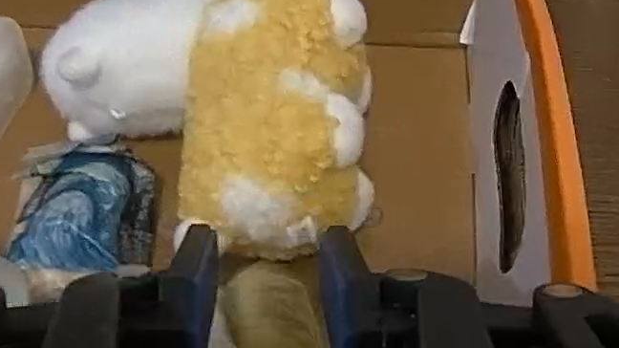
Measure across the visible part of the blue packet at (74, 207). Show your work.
True size ≈ 4.5 cm
Edges: (23, 203), (158, 215)
Apparent size = sqrt((158 - 23)^2 + (215 - 203)^2) = 136 px
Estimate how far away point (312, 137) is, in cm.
19.7
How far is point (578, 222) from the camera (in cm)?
13.8
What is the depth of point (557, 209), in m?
0.144
